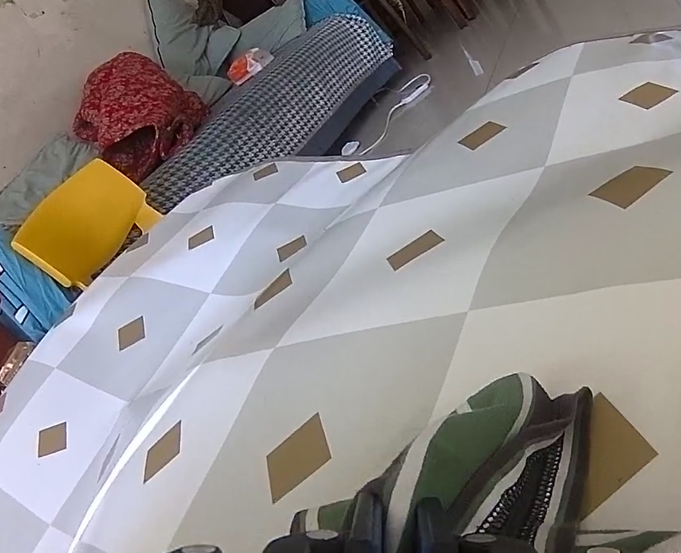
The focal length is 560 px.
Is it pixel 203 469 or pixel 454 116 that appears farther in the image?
pixel 454 116

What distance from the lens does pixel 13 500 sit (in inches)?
23.11

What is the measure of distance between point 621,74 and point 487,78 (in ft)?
4.134

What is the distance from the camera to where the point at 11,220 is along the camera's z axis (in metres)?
1.418

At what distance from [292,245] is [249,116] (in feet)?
2.735

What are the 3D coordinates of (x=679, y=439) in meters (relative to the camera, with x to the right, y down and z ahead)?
(0.124, 0.056, 0.174)

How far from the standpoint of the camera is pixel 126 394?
0.696 metres

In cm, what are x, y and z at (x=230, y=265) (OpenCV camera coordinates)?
(-15.9, -1.8, 81.3)

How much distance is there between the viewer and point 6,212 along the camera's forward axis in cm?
143.2

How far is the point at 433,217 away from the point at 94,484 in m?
0.448

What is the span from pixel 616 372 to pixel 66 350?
769 millimetres

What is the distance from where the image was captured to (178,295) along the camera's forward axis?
79.5 cm

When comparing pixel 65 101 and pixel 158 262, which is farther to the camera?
pixel 65 101

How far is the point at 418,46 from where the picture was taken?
2285 mm

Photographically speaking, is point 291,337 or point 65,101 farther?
point 65,101

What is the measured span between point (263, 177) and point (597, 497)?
2.867 ft

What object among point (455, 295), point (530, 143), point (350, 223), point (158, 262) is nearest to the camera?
point (455, 295)

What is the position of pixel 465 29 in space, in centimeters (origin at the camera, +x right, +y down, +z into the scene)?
(54.5, -116.7, 241.9)

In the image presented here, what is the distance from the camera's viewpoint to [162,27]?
85.09 inches

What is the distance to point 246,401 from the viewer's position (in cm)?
39.9

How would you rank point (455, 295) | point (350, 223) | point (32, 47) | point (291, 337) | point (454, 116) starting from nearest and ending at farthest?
1. point (455, 295)
2. point (291, 337)
3. point (350, 223)
4. point (454, 116)
5. point (32, 47)

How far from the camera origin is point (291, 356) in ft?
1.336

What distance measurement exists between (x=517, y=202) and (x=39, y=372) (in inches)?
27.70
